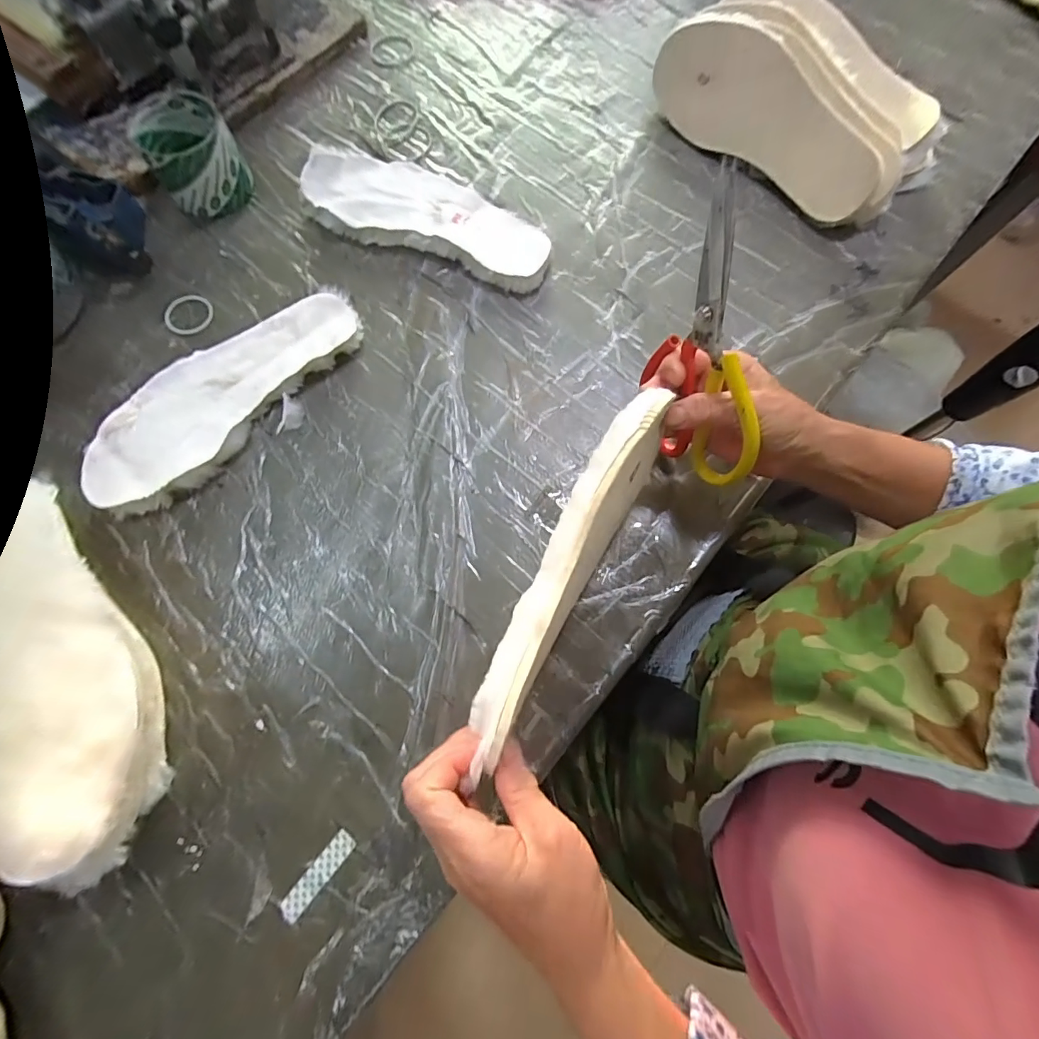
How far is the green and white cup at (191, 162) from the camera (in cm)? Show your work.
Edges: (155, 97), (231, 214)
True size ≈ 13.4 cm
Size in the image = √((231 - 155)² + (214 - 97)²) = 140 px
Focal length ≈ 470 px
Depth = focal length × true size / size in the image = 470 × 13.4 / 140 = 45.0 cm
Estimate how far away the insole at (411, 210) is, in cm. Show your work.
Edges: (300, 174), (549, 257)
True size ≈ 25.5 cm
Size in the image = √((549 - 300)² + (257 - 174)²) = 262 px
Depth = focal length × true size / size in the image = 470 × 25.5 / 262 = 45.7 cm
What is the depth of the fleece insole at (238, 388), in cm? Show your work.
Edges: (91, 506), (334, 291)
True size ≈ 27.9 cm
Size in the image = √((334 - 91)² + (506 - 291)²) = 324 px
Depth = focal length × true size / size in the image = 470 × 27.9 / 324 = 40.5 cm
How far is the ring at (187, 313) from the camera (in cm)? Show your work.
Edges: (162, 315), (214, 315)
True size ≈ 4.8 cm
Size in the image = 214 - 162 = 52 px
Depth = focal length × true size / size in the image = 470 × 4.8 / 52 = 43.4 cm
